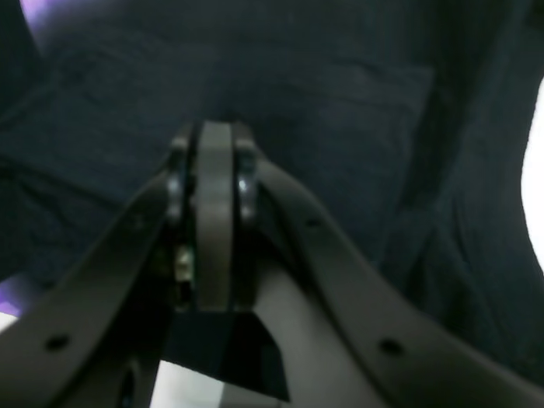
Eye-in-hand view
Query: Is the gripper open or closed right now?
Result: The gripper looks closed, with its fingers meeting near the middle of the picture.
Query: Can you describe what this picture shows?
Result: A blurry, dark gripper reaches up from the bottom of the picture in front of dark, wrinkled fabric that fills most of the view. Bright white areas show at the right edge and along the bottom, and there are patches of purple light on the left side.
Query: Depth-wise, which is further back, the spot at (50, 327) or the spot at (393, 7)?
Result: spot at (393, 7)
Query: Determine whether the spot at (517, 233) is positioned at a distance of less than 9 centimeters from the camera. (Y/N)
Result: N.
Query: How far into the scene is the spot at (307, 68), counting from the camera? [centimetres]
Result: 20.4
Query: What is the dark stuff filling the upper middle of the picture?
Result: It looks like a piece of dark fabric with creases and folds.
